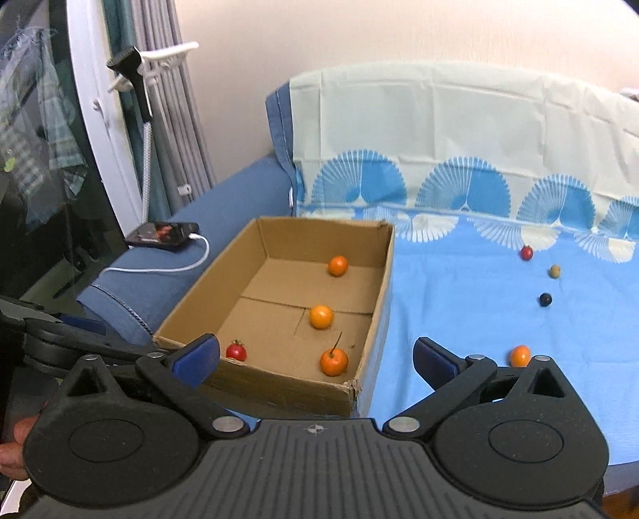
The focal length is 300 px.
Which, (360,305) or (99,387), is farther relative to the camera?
(360,305)

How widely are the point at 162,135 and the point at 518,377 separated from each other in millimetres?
1024

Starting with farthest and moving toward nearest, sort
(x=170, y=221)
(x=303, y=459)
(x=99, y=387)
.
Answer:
(x=170, y=221), (x=99, y=387), (x=303, y=459)

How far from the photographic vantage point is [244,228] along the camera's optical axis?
56.4cm

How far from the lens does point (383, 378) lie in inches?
16.03

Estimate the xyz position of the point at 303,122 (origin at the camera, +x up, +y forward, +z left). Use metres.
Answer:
(0.405, 0.771, 0.035)

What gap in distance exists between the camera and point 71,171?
1.055m

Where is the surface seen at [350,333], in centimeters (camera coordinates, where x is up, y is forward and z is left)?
(-10.3, 45.9, -5.3)

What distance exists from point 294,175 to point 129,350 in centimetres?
76.8

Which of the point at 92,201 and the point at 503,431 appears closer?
the point at 503,431

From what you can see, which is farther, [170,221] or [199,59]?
[199,59]

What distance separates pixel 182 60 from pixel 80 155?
846 millimetres

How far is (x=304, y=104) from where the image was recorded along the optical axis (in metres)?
0.751

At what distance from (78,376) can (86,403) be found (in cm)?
2.1

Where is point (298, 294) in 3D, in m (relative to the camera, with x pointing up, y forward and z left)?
(-0.050, 0.549, 0.033)

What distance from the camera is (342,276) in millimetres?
574

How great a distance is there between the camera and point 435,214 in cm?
74.4

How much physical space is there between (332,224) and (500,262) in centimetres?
37.9

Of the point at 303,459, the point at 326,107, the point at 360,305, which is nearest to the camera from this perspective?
the point at 303,459

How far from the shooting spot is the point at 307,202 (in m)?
0.856

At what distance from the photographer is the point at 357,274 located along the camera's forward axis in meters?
0.571

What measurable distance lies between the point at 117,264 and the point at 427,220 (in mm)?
710

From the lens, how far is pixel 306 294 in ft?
1.790
